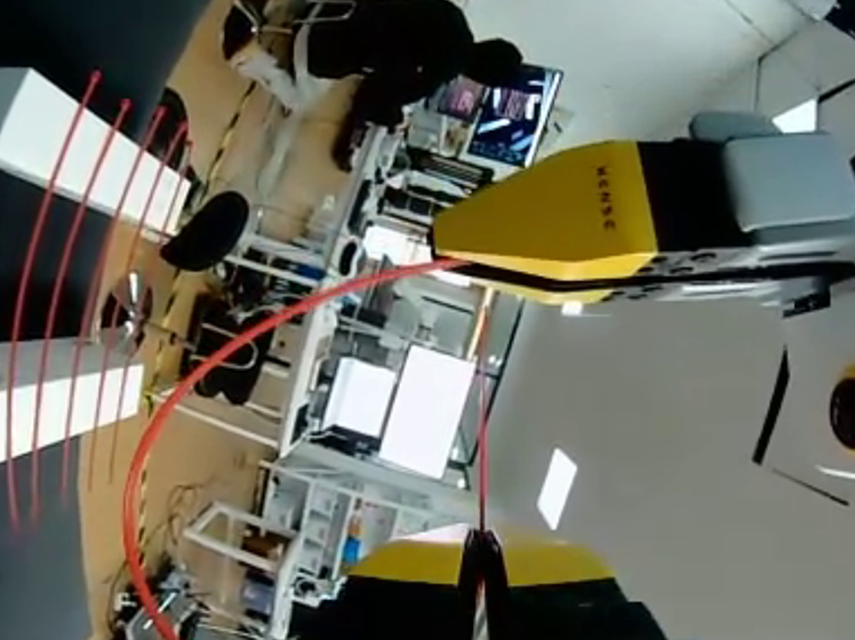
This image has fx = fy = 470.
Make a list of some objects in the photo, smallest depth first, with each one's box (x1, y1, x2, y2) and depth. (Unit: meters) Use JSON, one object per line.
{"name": "black office chair", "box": [159, 191, 251, 272], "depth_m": 1.038}
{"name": "white desk", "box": [323, 126, 393, 269], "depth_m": 1.868}
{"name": "white desk", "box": [278, 303, 337, 456], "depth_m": 1.963}
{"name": "computer monitor", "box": [377, 346, 476, 478], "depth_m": 2.298}
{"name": "computer monitor", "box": [323, 357, 397, 438], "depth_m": 2.327}
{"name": "computer monitor", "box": [431, 76, 487, 121], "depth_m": 2.351}
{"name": "computer monitor", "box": [460, 65, 563, 168], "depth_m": 2.354}

